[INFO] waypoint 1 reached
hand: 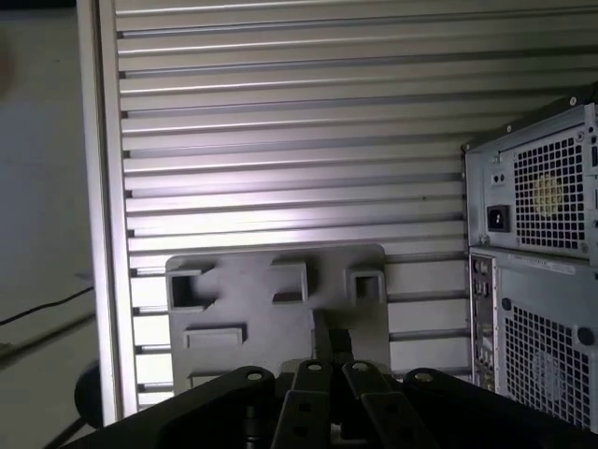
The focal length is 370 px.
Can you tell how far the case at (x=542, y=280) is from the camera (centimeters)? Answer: The distance from the camera to the case at (x=542, y=280) is 25.1 cm.
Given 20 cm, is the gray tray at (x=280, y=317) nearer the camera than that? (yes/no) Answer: no
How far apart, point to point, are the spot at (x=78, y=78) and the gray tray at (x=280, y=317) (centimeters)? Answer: The Euclidean distance from the spot at (x=78, y=78) to the gray tray at (x=280, y=317) measures 119.2 cm.
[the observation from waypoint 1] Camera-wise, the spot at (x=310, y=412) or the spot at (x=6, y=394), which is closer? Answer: Of the spot at (x=310, y=412) and the spot at (x=6, y=394), the one in front from the camera's view is the spot at (x=310, y=412).
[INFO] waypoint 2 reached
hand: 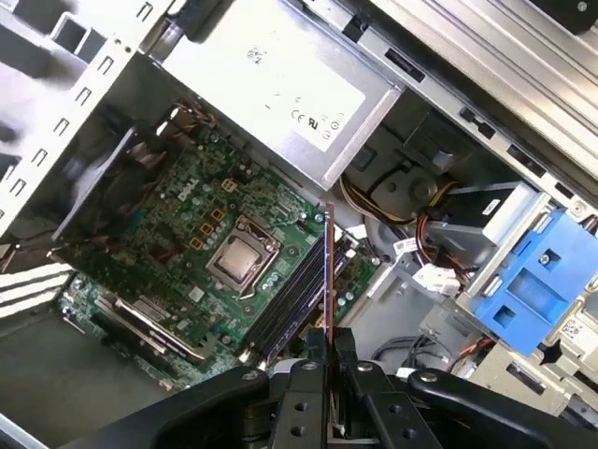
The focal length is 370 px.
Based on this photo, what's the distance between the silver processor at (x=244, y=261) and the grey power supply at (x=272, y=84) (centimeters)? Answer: Measured point to point, the silver processor at (x=244, y=261) and the grey power supply at (x=272, y=84) are 19.4 cm apart.
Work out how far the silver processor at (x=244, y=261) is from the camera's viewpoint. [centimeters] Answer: The estimated depth of the silver processor at (x=244, y=261) from the camera is 37.3 cm.
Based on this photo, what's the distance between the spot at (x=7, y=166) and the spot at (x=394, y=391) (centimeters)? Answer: Between the spot at (x=7, y=166) and the spot at (x=394, y=391), the distance is 42.0 cm.
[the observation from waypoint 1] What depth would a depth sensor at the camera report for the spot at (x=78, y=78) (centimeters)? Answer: The distance from the camera to the spot at (x=78, y=78) is 116.1 cm.
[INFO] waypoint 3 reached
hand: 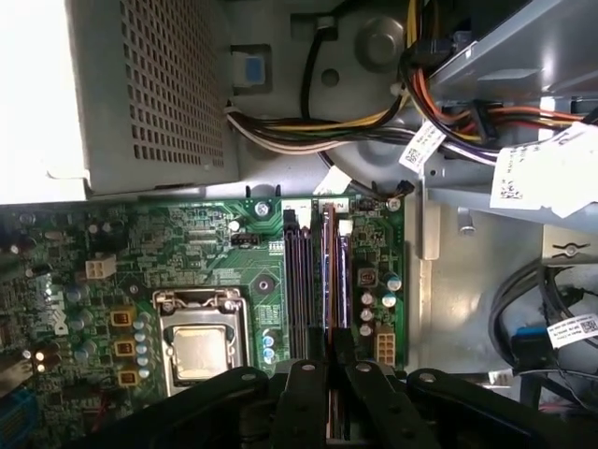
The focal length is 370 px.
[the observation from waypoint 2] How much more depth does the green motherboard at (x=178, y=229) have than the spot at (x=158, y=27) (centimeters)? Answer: Compared with the spot at (x=158, y=27), the green motherboard at (x=178, y=229) is farther from the lens by 16.2 cm.
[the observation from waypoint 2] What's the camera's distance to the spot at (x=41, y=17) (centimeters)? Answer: The spot at (x=41, y=17) is at a depth of 35.2 cm.
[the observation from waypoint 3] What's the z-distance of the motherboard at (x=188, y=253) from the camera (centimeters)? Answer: The motherboard at (x=188, y=253) lies at roughly 20.9 cm from the camera.
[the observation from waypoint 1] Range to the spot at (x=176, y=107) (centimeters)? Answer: The spot at (x=176, y=107) sits 36.7 cm from the camera.
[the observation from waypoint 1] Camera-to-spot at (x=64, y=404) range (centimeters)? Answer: The camera sees the spot at (x=64, y=404) at a depth of 120.9 cm.
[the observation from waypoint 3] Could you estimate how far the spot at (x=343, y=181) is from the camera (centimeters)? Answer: Along the camera's viewing axis, the spot at (x=343, y=181) is 20.4 cm out.
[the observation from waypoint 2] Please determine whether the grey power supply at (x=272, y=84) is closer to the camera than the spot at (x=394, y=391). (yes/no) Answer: no
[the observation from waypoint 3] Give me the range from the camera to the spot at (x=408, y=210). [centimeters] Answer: The picture puts the spot at (x=408, y=210) at a depth of 21.2 cm.
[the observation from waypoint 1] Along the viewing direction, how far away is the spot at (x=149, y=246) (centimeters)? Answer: The distance between the lens and the spot at (x=149, y=246) is 37.2 cm.
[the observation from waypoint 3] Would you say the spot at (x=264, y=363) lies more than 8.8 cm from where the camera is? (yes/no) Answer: yes
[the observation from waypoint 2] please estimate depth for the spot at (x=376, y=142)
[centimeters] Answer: The estimated depth of the spot at (x=376, y=142) from the camera is 37.9 cm.
